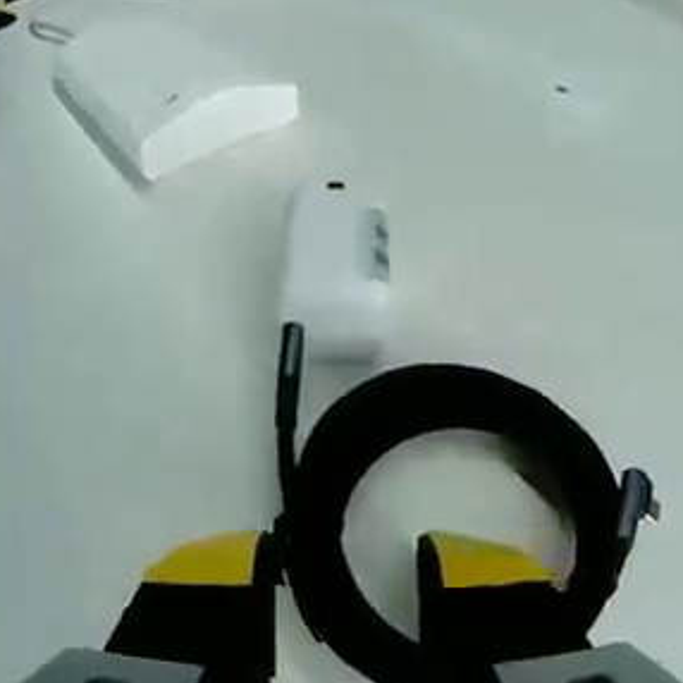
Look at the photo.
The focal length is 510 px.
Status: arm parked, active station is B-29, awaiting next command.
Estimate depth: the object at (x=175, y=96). The range from the camera to the object at (x=175, y=96) is 22.8 cm.
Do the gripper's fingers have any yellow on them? Yes, they do.
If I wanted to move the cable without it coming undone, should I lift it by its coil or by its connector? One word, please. Coil
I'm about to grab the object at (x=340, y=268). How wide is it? The object at (x=340, y=268) is approximately 3.0 cm in width.
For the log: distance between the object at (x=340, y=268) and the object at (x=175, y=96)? A straight line from the object at (x=340, y=268) to the object at (x=175, y=96) would be 15.4 cm long.
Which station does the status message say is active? Station B-29
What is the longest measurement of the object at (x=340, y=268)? The physical length of the object at (x=340, y=268) comes to roughly 5.9 cm.
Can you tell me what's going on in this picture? A gripper with two fingers reaches over a pale surface holding a coiled black cable and a couple of white objects.
